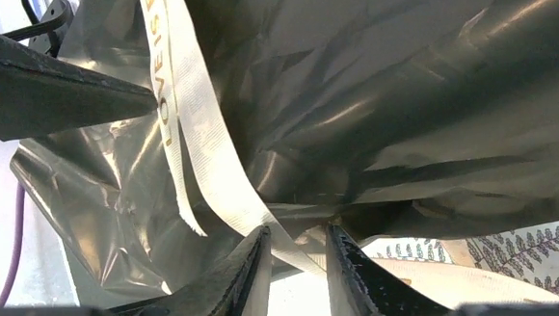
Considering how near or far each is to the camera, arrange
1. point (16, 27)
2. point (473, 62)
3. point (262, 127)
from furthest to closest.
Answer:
point (16, 27) > point (262, 127) > point (473, 62)

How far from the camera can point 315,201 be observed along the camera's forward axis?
0.137 m

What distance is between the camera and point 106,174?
0.804 feet

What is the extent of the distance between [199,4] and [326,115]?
85 millimetres

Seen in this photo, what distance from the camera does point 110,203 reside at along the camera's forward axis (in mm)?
246

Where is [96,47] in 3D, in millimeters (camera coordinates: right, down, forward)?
(-91, -55, 215)

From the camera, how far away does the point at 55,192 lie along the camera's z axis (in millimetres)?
257

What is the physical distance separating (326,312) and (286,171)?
0.398 feet

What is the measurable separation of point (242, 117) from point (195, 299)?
7.9cm

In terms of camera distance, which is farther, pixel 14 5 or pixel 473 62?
pixel 14 5

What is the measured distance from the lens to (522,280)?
0.166 metres

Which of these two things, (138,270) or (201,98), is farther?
(138,270)

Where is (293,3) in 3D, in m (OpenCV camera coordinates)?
(0.005, -0.049, 0.136)

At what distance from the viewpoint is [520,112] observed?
0.090m

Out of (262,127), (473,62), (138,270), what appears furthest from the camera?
(138,270)

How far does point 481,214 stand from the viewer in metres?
0.131

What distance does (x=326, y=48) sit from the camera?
123 mm

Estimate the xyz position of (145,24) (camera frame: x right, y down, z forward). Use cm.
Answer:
(-6.2, -6.2, 19.9)

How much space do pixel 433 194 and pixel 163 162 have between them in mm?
128

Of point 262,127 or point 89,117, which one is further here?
point 89,117

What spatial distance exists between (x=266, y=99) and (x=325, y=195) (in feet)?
0.122

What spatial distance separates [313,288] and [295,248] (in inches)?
3.39

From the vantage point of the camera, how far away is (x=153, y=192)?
0.695 ft
